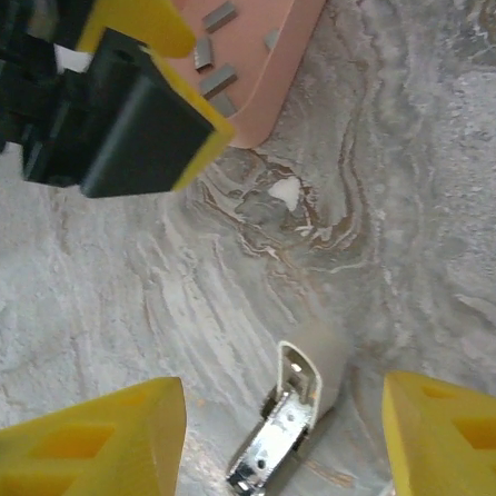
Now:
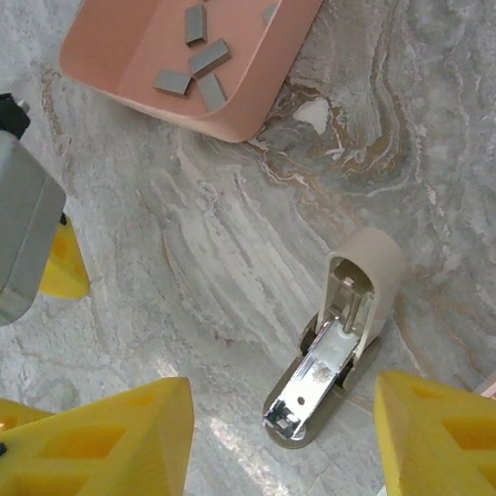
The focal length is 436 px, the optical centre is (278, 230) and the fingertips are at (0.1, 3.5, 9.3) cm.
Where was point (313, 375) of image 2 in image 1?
[272, 440]
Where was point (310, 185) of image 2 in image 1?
[281, 258]
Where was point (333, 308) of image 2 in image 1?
[289, 382]
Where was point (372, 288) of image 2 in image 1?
[315, 375]
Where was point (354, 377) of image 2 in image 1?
[308, 446]
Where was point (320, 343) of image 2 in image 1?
[280, 410]
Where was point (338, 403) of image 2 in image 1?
[295, 467]
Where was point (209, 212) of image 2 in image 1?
[188, 277]
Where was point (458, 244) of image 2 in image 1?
[409, 322]
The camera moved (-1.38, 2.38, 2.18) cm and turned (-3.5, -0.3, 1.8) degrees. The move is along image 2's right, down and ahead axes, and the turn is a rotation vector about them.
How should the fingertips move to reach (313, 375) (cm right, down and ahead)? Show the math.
Same point in image 1: (272, 440)
Lens distortion: small
With the camera's turn undone = (272, 440) rotated by (3.5, 0.3, -1.8) degrees = (280, 408)
Disparity in x = 280 - 313 = -33 px
Pixels from centre = 280 - 278 = 2 px
Depth = (focal length · move right - pixels from centre · move ahead) / disparity = (436 · (-1.38) - 2 · 2.18) / (-33) = (-601.68 - 4.36) / (-33) = -606.04 / (-33) = 18.4 cm
Right of the camera = (x - centre x) · depth / focal length = (313 - 278) · 18.4 / 436 = 1.5 cm
Down from the camera = (y - centre y) · depth / focal length = (375 - 230) · 18.4 / 436 = 6.1 cm
From the fingertips = (right, down, depth) - fingertips = (1.5, 6.1, 18.4) - (0.1, 3.5, 9.3) = (1.4, 2.6, 9.1) cm
Is that point where the fingertips would close? no
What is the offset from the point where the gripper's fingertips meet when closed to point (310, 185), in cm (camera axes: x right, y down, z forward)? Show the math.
Same point in image 1: (281, 258)
Lens distortion: small
With the camera's turn undone = (281, 258) rotated by (3.5, 0.3, -1.8) degrees = (284, 231)
Disparity in y = 231 - 185 = 46 px
Pixels from centre = 231 - 230 = 1 px
Depth = (focal length · move down - pixels from centre · move ahead) / disparity = (436 · 2.38 - 1 · 2.18) / 46 = (1037.68 - 2.18) / 46 = 1035.5 / 46 = 22.5 cm
Right of the camera = (x - centre x) · depth / focal length = (310 - 278) · 22.5 / 436 = 1.7 cm
Down from the camera = (y - centre y) · depth / focal length = (185 - 230) · 22.5 / 436 = -2.3 cm
From the fingertips = (right, down, depth) - fingertips = (1.7, -2.3, 22.5) - (0.1, 3.5, 9.3) = (1.6, -5.8, 13.2) cm
Is that point where the fingertips would close? no
